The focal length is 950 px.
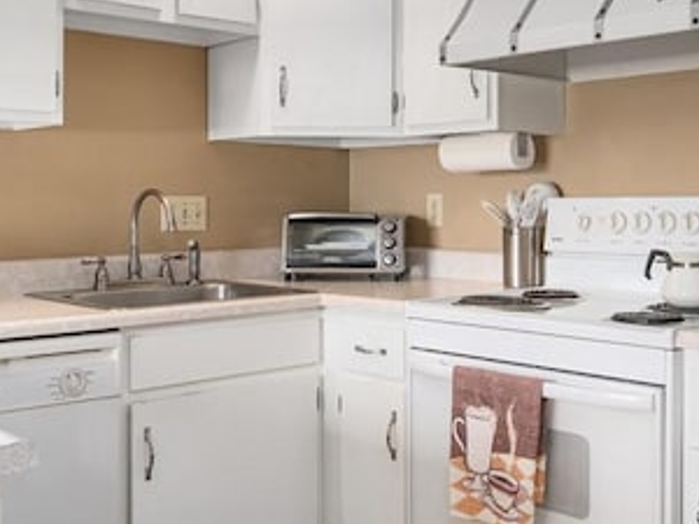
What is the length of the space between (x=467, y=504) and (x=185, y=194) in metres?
1.58

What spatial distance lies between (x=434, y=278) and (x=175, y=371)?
3.61 ft

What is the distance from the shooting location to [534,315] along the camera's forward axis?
2.22 meters

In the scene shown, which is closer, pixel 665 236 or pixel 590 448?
pixel 590 448

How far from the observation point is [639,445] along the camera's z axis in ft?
6.52

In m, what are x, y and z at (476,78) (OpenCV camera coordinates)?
(0.38, -0.56, 2.82)

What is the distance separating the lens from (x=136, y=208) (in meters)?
3.10

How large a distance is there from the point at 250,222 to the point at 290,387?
88cm

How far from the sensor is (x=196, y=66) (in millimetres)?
3361

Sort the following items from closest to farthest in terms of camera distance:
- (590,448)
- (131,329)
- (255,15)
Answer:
(590,448) < (131,329) < (255,15)

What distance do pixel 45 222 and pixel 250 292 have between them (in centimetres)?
66

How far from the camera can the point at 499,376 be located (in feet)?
7.35

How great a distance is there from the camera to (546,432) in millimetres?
2165

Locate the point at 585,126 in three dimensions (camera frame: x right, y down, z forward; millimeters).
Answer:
(735, -420, 2874)

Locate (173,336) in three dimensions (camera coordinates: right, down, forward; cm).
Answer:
(-46, 20, 260)

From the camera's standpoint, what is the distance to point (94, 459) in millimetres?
2483

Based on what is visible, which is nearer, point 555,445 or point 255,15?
point 555,445

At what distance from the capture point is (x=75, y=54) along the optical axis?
307 centimetres

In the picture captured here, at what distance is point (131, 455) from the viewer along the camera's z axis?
2547 mm

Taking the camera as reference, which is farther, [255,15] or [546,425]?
[255,15]

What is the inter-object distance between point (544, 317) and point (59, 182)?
1.66 m

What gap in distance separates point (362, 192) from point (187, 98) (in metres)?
0.77

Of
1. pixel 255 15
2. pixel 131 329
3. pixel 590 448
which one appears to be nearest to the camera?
pixel 590 448
